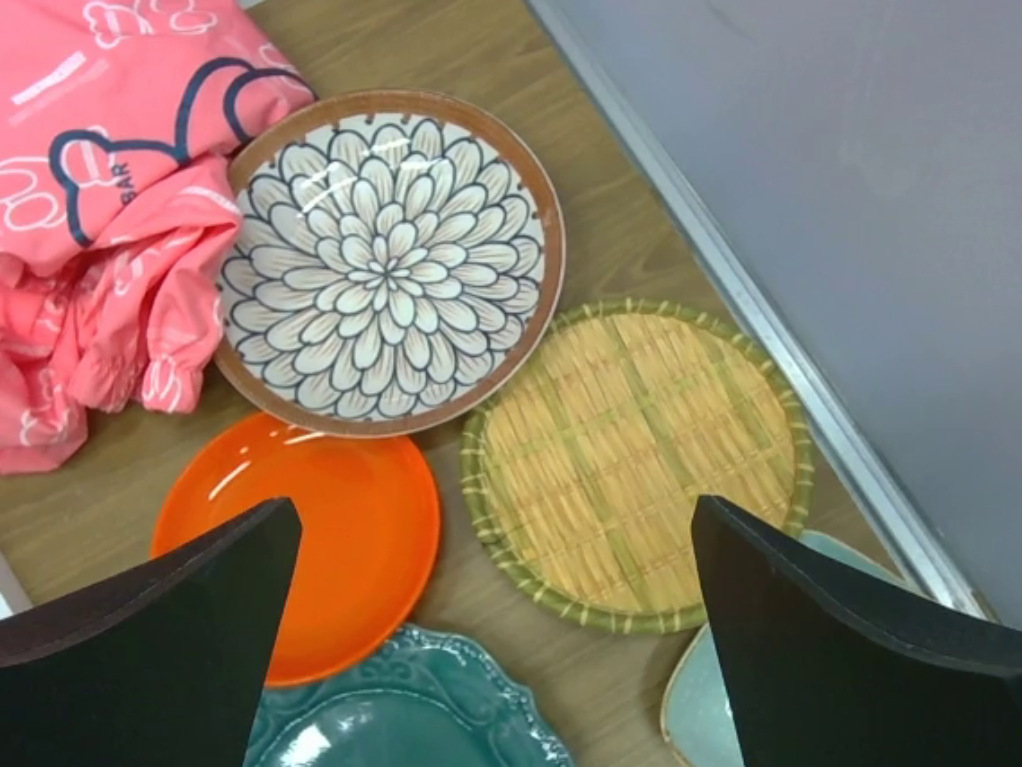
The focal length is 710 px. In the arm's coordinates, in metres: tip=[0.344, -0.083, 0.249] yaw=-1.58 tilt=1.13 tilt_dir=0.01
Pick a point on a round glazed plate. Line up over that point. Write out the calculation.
Round glazed plate: at (392, 277)
Spot straight below the gripper: (528, 572)
Error right in the image ≈ -0.077 m
Error up in the image ≈ 0.167 m
Image right, in the arm's axes = (cos(yaw), sin(yaw)) = (cos(-1.58), sin(-1.58)) = (-0.009, -1.000)
Image up, in the arm's axes = (-sin(yaw), cos(yaw)) = (1.000, -0.009)
Move = error right × image right + error up × image up = -0.077 × (-0.009, -1.000) + 0.167 × (1.000, -0.009) = (0.168, 0.075) m
Goal = tip + move = (0.344, -0.083) + (0.168, 0.075) = (0.512, -0.008) m
Length of the move = √(0.168² + 0.075²) = 0.184 m
Lined up to begin with (within 0.02 m)? 0.184 ≥ 0.02, so no
